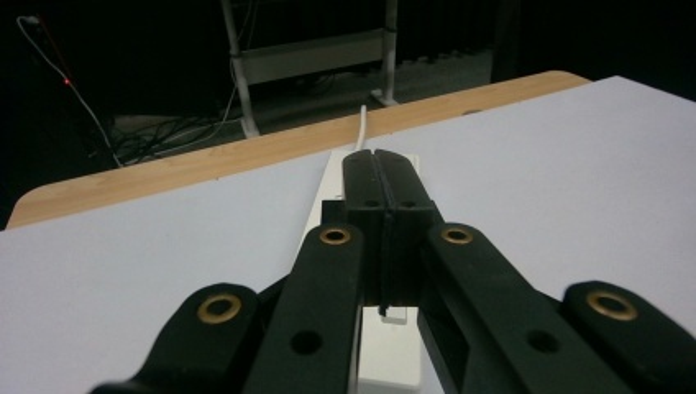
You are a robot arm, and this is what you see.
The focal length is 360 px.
- measured depth of the power strip @ (330, 187): 31 cm.
- the spot at pixel (376, 36)/the spot at pixel (260, 199) closer to camera: The spot at pixel (260, 199).
- the spot at pixel (422, 61) camera range: 253 cm.
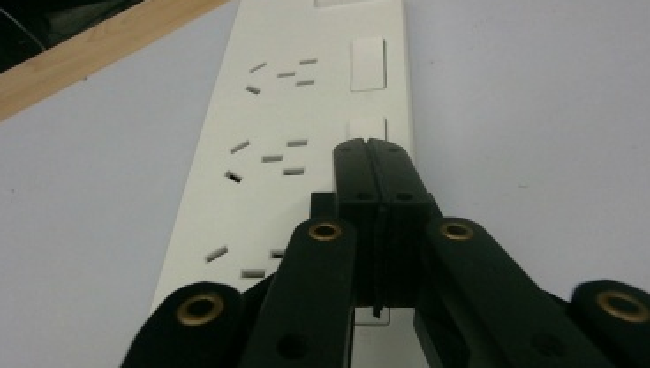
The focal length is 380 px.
- measured depth of the spot at pixel (590, 184): 14 cm.
- the spot at pixel (301, 250)/the power strip @ (292, 144) closer to camera: The spot at pixel (301, 250).
- the spot at pixel (117, 71) camera range: 25 cm.
